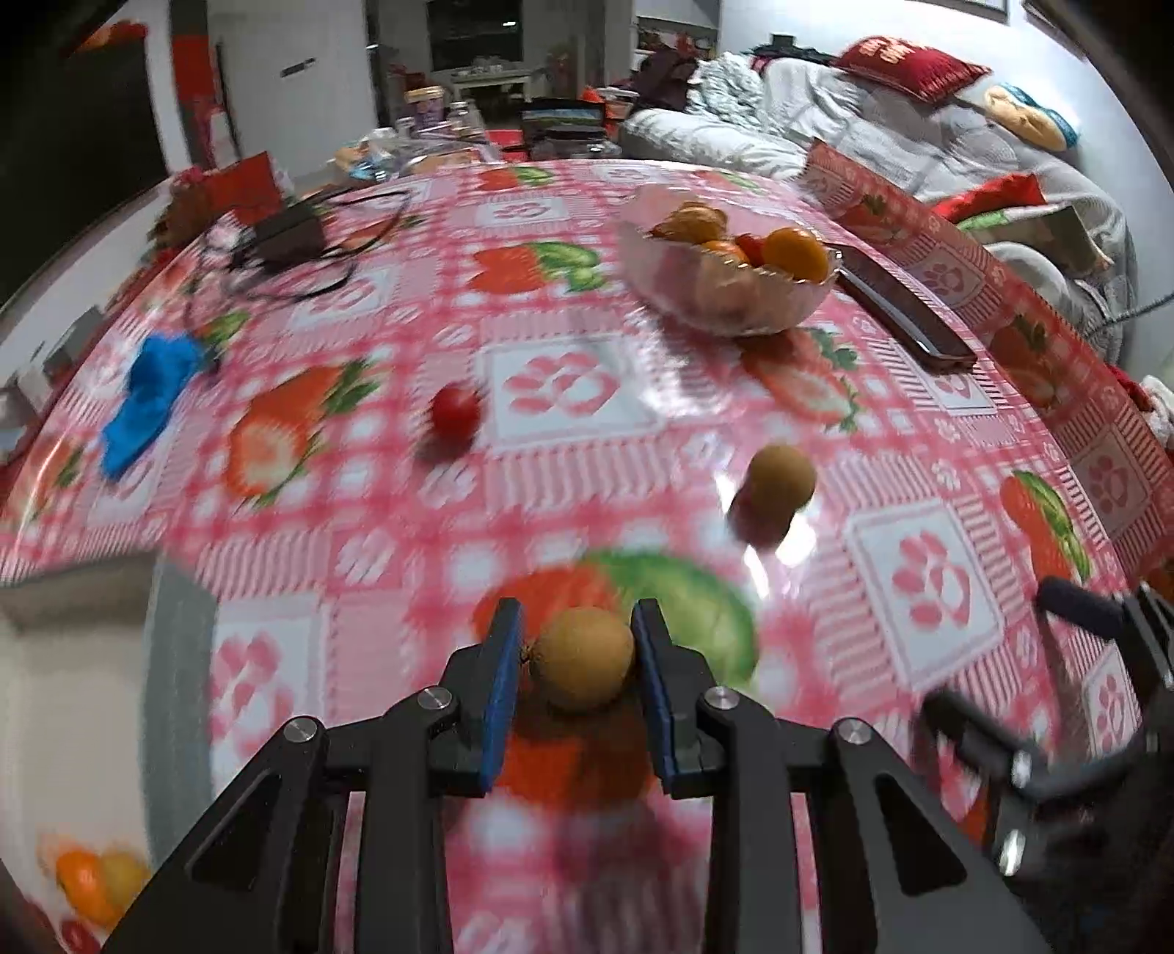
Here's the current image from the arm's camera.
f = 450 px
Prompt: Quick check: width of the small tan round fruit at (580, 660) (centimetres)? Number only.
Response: 2.3

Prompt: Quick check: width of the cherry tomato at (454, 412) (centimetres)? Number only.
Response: 2.0

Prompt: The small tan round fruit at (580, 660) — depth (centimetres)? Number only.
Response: 9.9

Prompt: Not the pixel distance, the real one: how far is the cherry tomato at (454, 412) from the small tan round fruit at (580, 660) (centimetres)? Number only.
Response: 9.9

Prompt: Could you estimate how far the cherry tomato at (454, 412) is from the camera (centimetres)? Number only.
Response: 15.5

